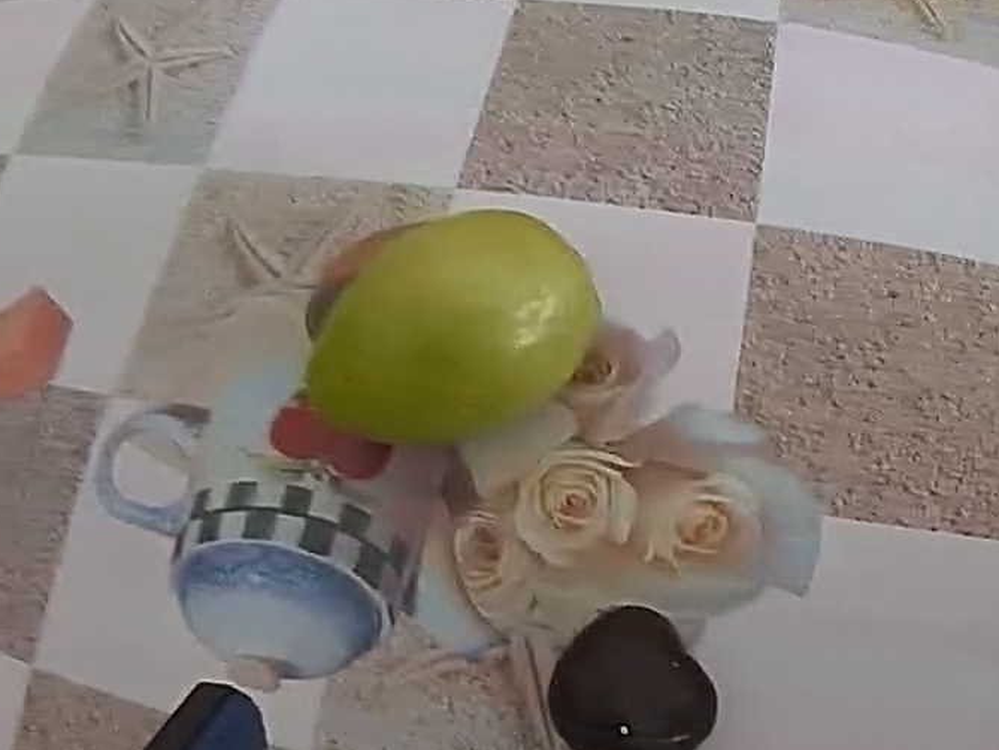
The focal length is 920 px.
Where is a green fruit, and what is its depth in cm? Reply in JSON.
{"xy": [468, 317], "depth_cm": 15.0}
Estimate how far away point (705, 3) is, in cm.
22.0
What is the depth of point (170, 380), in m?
0.183
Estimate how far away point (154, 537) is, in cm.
16.9
